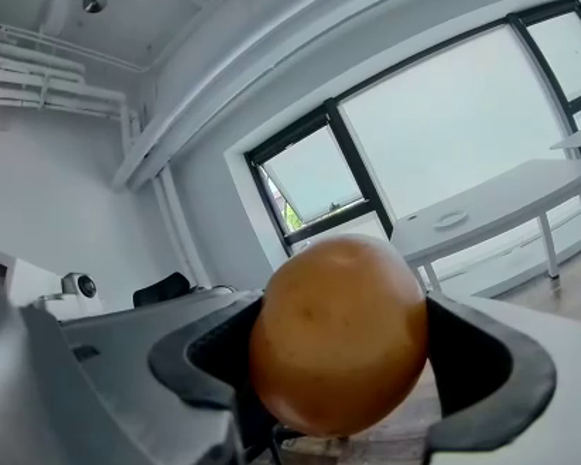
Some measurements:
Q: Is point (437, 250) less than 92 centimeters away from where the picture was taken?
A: yes
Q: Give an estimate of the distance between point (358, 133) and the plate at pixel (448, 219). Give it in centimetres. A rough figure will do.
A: 103
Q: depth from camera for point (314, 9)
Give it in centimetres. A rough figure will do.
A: 76
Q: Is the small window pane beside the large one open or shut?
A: The small window pane is tilted open.
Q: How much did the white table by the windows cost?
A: I can't tell its price from the photo.
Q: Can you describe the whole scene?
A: A black gripper holds a round, orange-brown object up close to the camera. Behind it is a bright room with white walls, exposed pipes and dark-framed windows. A white table stands near the windows, and the view is tilted.
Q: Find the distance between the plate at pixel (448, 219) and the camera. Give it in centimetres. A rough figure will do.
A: 71
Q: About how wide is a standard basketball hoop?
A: A standard basketball hoop is about 46 centimetres (18 inches) across on the inside.
